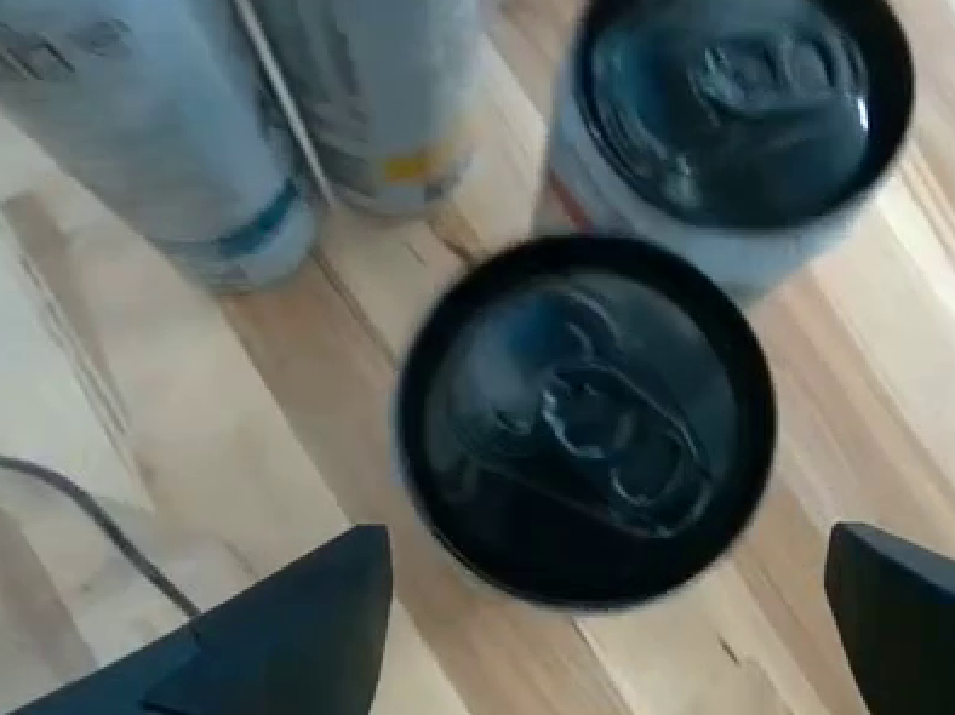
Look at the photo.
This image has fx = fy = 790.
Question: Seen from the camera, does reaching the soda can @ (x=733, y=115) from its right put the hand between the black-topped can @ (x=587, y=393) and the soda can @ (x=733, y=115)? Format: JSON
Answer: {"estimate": "no"}

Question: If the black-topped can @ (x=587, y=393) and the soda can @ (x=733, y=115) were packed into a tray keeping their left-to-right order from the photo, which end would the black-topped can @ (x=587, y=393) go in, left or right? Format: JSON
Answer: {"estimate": "left"}

